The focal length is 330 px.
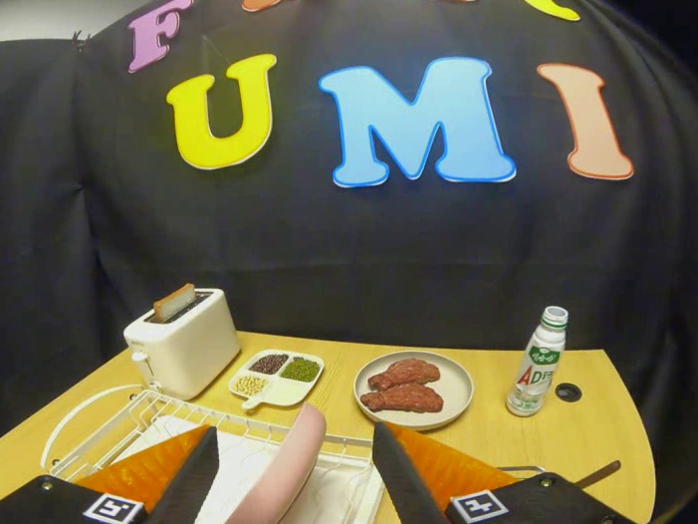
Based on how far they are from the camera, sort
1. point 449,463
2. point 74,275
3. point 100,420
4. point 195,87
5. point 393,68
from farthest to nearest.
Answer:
point 74,275, point 195,87, point 393,68, point 100,420, point 449,463

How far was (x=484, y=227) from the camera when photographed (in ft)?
1.913

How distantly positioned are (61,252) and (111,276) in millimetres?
212

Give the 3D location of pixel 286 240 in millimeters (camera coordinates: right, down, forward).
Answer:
(-135, -55, 700)

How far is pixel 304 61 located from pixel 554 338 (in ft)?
2.367

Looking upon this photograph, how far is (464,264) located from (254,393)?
0.476 meters

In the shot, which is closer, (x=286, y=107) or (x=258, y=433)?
(x=258, y=433)

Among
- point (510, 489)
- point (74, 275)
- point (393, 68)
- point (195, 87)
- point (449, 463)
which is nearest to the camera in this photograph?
point (510, 489)

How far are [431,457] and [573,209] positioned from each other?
2.024 feet

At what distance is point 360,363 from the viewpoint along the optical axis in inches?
23.95

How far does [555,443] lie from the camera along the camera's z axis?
1.086 feet

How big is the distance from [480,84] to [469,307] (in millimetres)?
510

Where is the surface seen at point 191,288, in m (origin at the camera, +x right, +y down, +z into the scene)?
(-0.312, 0.055, 0.595)

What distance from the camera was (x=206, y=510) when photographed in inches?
9.58

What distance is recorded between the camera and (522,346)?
24.49 inches

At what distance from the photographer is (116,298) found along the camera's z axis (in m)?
0.912

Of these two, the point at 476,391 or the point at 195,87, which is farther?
the point at 195,87

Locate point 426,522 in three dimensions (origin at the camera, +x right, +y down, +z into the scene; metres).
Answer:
(0.027, 0.084, 0.063)

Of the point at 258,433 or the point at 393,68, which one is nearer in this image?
the point at 258,433

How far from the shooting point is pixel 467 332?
25.60 inches

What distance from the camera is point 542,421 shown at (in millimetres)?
384

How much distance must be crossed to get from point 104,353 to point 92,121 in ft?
3.031

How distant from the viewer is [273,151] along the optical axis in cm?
64.3
